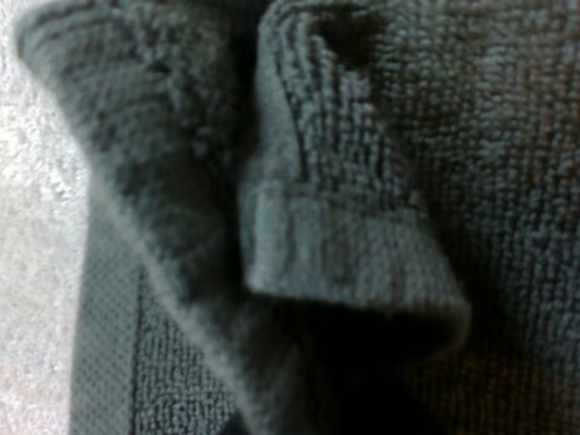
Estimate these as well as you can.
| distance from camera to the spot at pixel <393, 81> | 12.8 centimetres |
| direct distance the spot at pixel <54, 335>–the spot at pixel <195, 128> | 11.5 centimetres |
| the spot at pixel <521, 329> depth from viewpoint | 13.0 centimetres |
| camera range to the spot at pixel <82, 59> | 12.5 centimetres |
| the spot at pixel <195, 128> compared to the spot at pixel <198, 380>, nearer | the spot at pixel <195, 128> |
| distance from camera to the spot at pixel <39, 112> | 17.6 centimetres |
